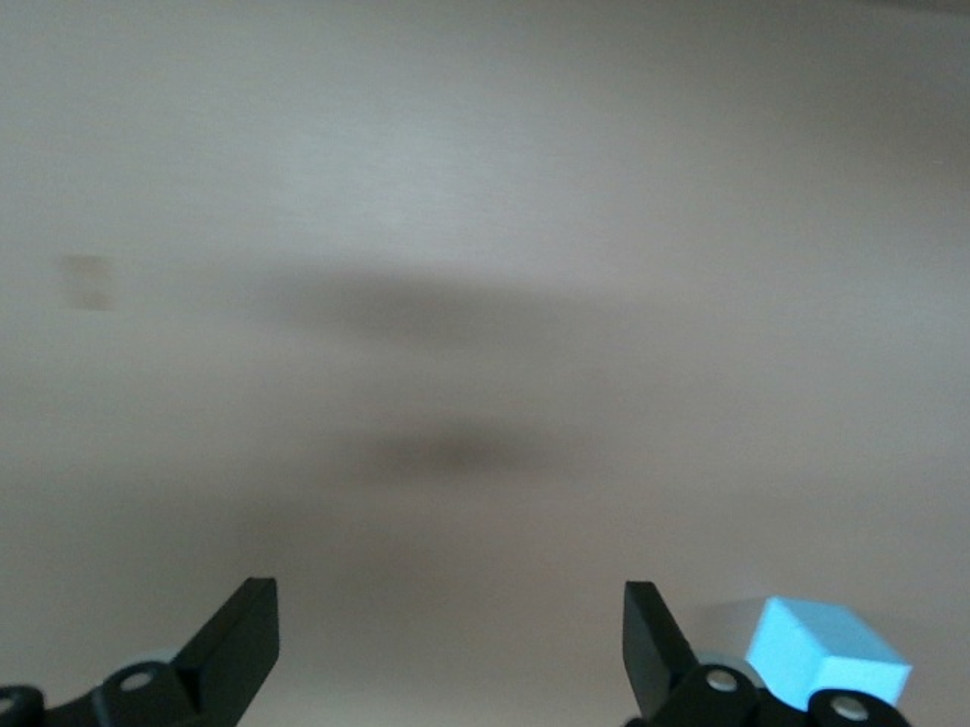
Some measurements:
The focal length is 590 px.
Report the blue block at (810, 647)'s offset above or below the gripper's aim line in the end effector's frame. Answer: Down: 0.135 m
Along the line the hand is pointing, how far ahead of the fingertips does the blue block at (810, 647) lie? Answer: 0.201 m
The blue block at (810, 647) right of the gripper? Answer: Yes
